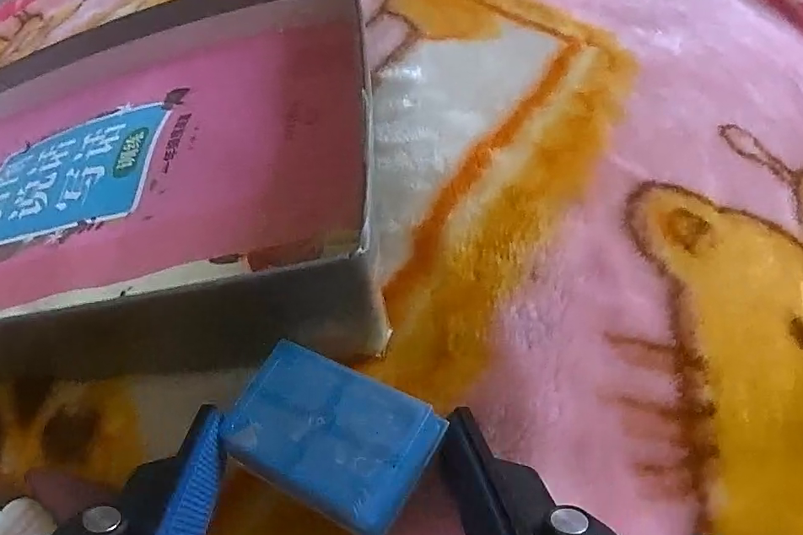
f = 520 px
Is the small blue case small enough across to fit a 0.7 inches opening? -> no
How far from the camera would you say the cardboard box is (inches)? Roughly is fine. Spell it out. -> eight inches
